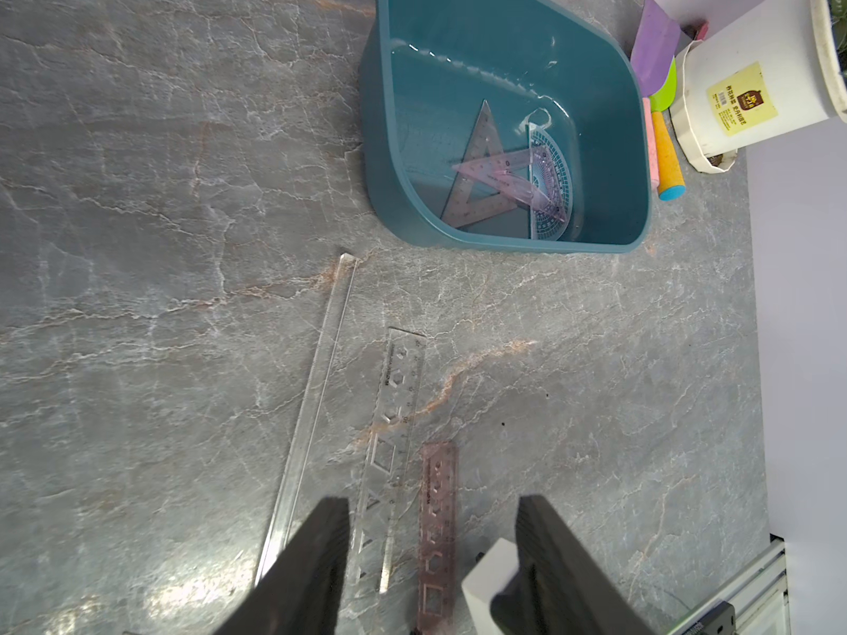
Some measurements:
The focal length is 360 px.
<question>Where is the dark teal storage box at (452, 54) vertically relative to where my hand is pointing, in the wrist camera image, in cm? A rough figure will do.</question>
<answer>13 cm up</answer>
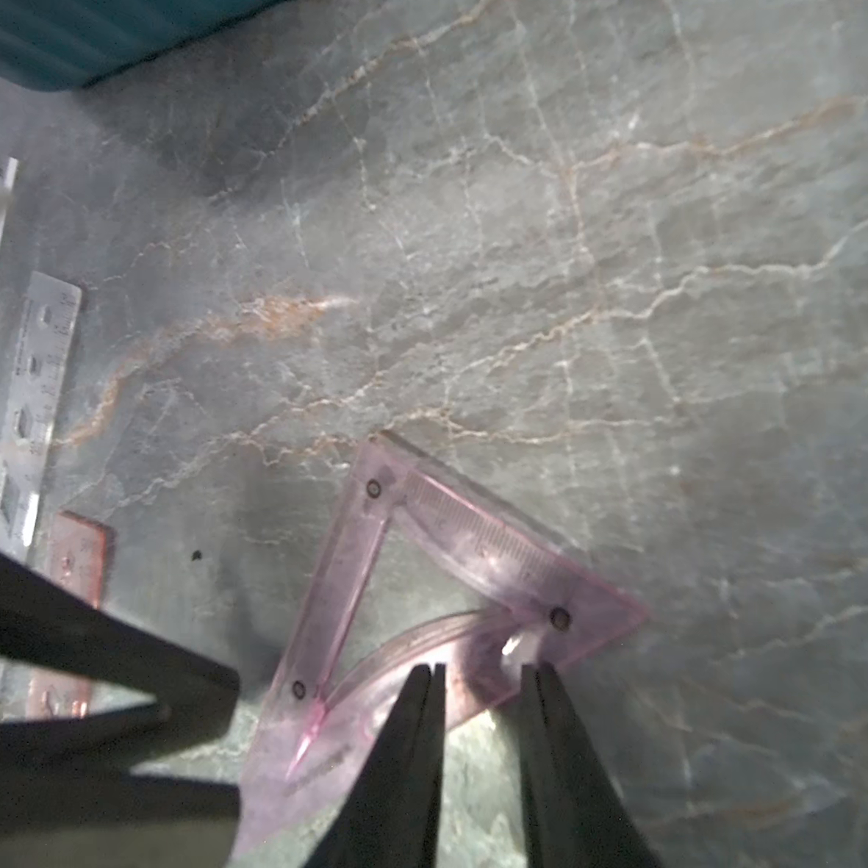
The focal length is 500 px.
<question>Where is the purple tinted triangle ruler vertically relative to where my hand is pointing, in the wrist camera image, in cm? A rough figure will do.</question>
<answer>1 cm up</answer>
